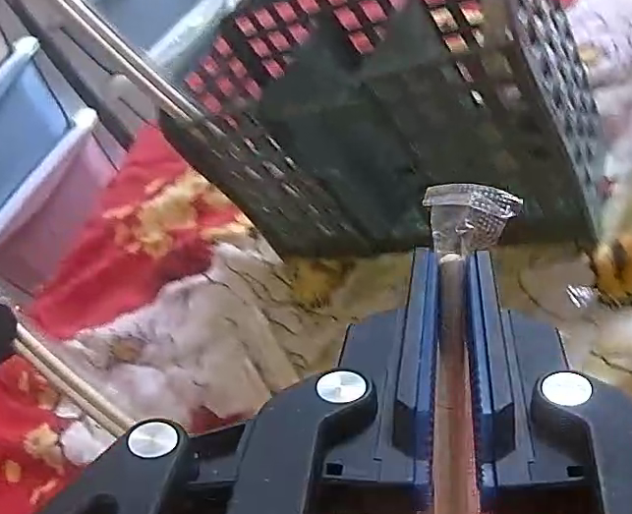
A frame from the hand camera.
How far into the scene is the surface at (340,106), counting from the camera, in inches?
Approximately 8.5in.

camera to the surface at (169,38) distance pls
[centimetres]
Approximately 99.5cm.

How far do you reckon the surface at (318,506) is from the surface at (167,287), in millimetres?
Approximately 322mm.

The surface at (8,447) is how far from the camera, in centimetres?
Approximately 37.1cm.

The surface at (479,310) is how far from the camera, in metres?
Approximately 0.102m.

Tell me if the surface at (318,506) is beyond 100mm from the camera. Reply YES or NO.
NO.

